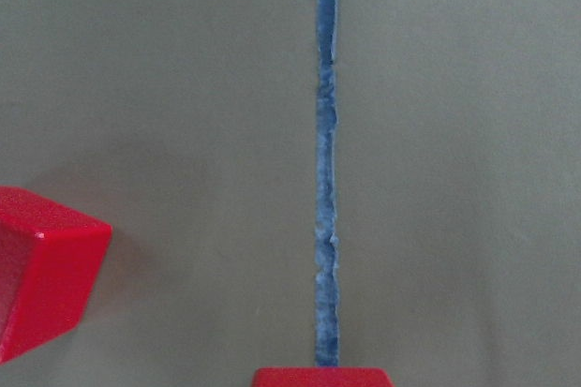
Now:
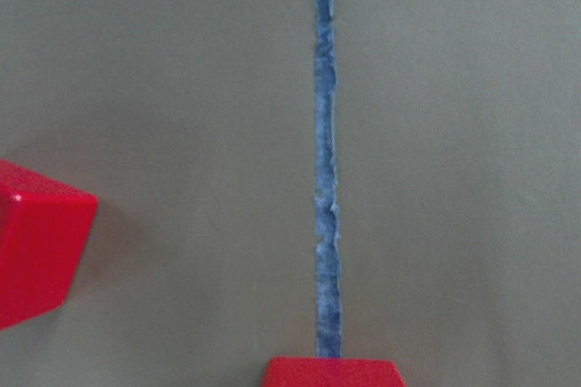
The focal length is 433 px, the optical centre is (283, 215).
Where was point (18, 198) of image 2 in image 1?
[41, 235]
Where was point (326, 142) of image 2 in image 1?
[326, 178]
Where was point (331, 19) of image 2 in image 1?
[332, 62]
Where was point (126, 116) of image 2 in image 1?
[139, 150]
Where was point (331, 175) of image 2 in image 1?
[330, 209]
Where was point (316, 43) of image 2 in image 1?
[318, 85]
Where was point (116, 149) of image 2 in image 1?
[129, 181]
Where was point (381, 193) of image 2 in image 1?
[378, 226]
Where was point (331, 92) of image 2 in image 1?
[331, 131]
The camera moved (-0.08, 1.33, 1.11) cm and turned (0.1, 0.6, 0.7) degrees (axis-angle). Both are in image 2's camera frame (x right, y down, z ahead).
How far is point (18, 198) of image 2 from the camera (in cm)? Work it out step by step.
Same point in image 1: (41, 235)
Lens distortion: small
With the camera's turn undone = (41, 235) rotated by (-0.1, -0.6, -0.7) degrees = (35, 239)
Disparity in y = 239 − 198 = 41 px
Pixels from centre = 239 − 215 = 24 px
Depth = (focal length × move down − pixels from centre × move ahead) ÷ disparity = (433 × 1.33 − 24 × 1.11) ÷ 41 = (575.89 − 26.64) ÷ 41 = 549.25 ÷ 41 = 13.4 cm
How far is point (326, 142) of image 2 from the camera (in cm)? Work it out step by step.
Same point in image 1: (326, 178)
Lens distortion: small
With the camera's turn undone = (326, 178) rotated by (-0.1, -0.6, -0.7) degrees = (321, 178)
Disparity in y = 178 − 142 = 36 px
Pixels from centre = 178 − 215 = -37 px
Depth = (focal length × move down − pixels from centre × move ahead) ÷ disparity = (433 × 1.33 − (-37) × 1.11) ÷ 36 = (575.89 − (-41.07)) ÷ 36 = 616.96 ÷ 36 = 17.1 cm
